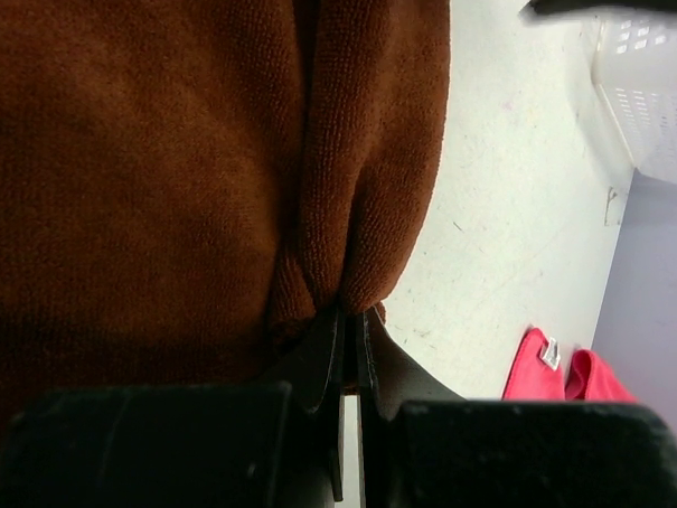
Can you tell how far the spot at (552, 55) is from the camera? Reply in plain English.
Measured from the camera, the spot at (552, 55) is 29.2 centimeters away.
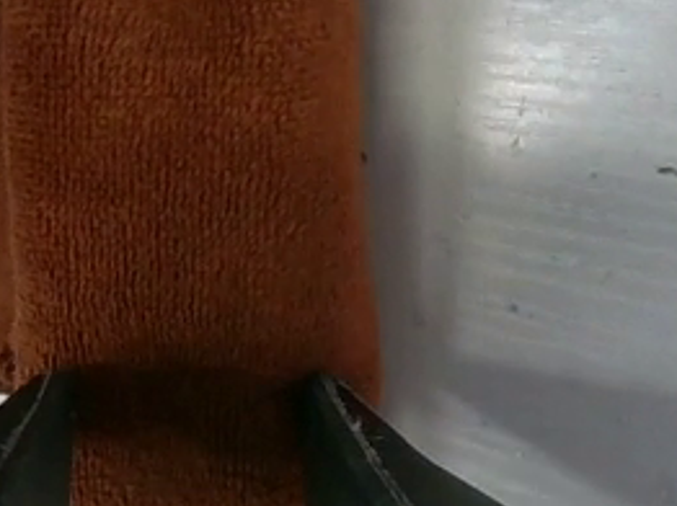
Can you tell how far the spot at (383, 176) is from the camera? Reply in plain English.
Measured from the camera, the spot at (383, 176) is 15.4 centimeters away.
